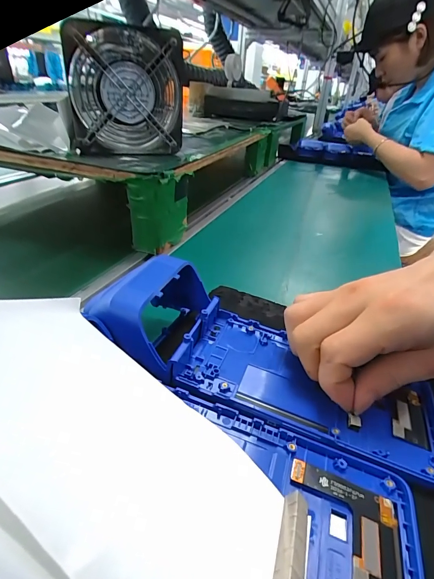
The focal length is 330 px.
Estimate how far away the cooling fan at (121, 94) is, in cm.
44.7
